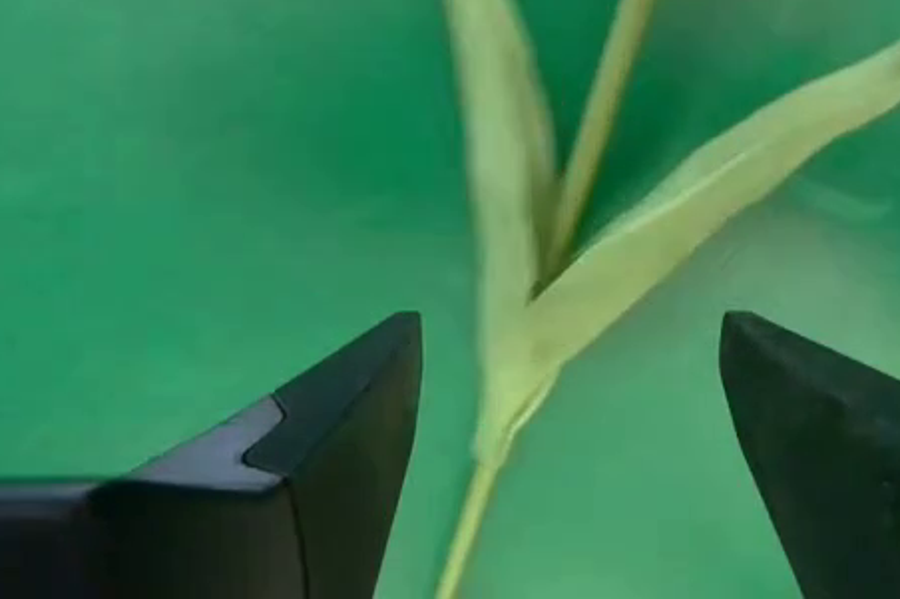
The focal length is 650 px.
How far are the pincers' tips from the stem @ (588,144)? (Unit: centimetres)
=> 3.5
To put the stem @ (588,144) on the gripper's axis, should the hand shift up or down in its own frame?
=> up
